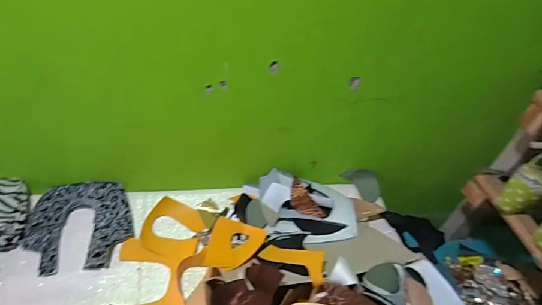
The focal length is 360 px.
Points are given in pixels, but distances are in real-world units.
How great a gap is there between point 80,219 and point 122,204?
0.085 m

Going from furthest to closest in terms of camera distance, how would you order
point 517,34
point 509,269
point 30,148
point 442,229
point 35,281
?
point 442,229 → point 509,269 → point 517,34 → point 30,148 → point 35,281

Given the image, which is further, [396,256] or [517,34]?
[517,34]

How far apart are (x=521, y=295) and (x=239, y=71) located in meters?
0.745

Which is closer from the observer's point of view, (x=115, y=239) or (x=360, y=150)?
(x=115, y=239)

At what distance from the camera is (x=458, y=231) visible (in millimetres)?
950

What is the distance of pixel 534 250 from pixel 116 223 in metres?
0.737

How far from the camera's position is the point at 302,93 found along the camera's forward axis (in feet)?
2.189

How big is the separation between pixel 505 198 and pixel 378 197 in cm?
22.3

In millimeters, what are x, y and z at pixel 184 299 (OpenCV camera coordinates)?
(-149, 253, 597)

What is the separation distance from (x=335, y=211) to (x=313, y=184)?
0.241 feet

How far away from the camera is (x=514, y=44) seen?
0.744 metres

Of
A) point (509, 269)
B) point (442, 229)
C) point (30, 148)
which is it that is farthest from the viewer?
point (442, 229)

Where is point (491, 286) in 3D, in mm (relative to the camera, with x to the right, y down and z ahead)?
(445, 276, 803)

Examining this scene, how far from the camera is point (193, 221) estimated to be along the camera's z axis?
0.729m

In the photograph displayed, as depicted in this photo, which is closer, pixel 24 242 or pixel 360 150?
pixel 24 242

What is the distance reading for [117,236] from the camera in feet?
2.114

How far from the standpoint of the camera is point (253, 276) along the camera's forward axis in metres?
0.520

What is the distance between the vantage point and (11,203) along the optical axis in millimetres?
625

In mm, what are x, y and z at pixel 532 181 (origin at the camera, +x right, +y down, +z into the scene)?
(426, 50, 664)

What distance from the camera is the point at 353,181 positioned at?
84.9cm

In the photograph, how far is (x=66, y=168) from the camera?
69.8 cm

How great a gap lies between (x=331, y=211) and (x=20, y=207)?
24.06 inches
